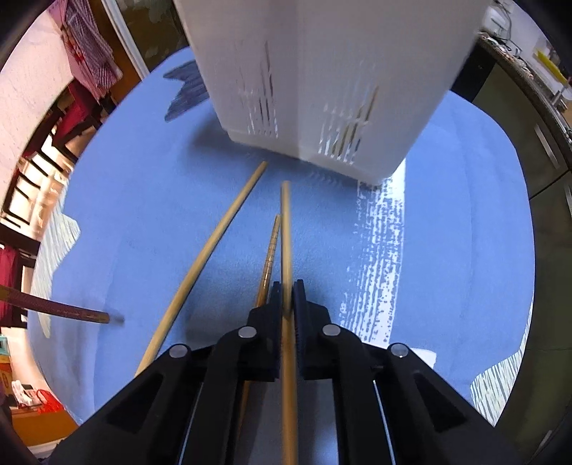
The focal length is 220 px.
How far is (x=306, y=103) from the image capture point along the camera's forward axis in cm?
10.3

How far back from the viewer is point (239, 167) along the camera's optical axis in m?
0.163

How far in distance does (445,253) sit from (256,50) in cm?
18.0

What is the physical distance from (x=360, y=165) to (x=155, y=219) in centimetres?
15.8

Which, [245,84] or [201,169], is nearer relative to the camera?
[245,84]

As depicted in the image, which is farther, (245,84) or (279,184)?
(279,184)

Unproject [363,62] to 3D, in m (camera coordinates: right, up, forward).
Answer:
(0.033, 0.072, 0.066)

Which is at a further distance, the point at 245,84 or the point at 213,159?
the point at 213,159

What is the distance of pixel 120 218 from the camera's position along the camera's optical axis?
0.156 metres

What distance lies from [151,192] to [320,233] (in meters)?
0.143

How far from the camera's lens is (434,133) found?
0.170m

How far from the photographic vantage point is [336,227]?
14.5 cm

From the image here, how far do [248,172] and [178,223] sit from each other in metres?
0.065

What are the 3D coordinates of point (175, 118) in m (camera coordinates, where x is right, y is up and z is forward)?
(-0.116, 0.125, 0.189)

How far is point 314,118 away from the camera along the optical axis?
0.370ft

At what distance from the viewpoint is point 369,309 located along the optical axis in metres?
0.127

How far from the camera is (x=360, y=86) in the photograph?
7.8cm
